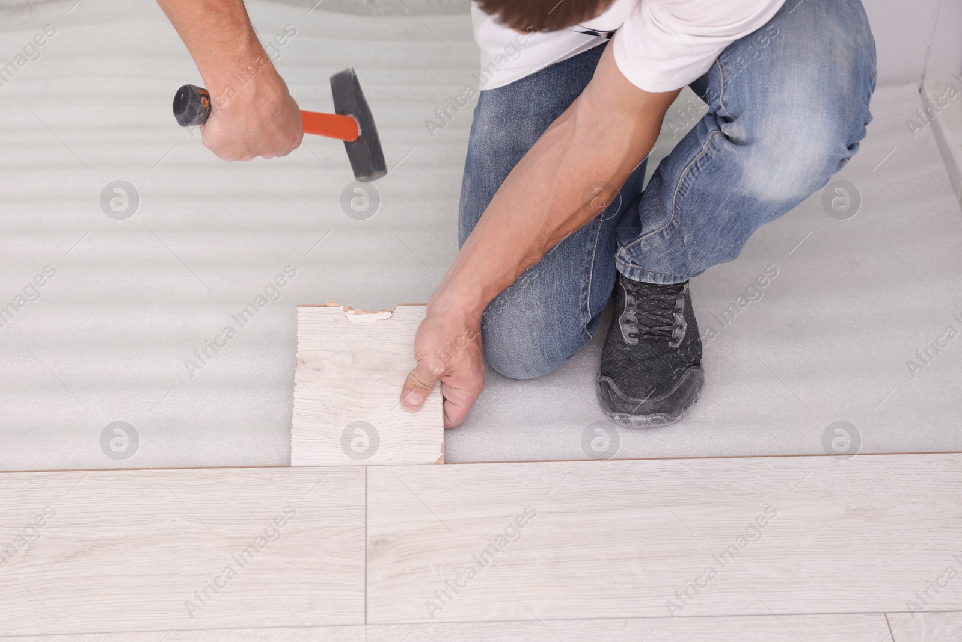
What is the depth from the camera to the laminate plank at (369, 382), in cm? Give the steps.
Opposite edges: (340, 305), (340, 465)
Physical size across the line of sight ≈ 26.8 cm
Apparent size = 465 - 305 = 160 px
Focal length ≈ 710 px
Distance from the camera = focal length · physical size / apparent size = 710 · 26.8 / 160 = 118.9 cm
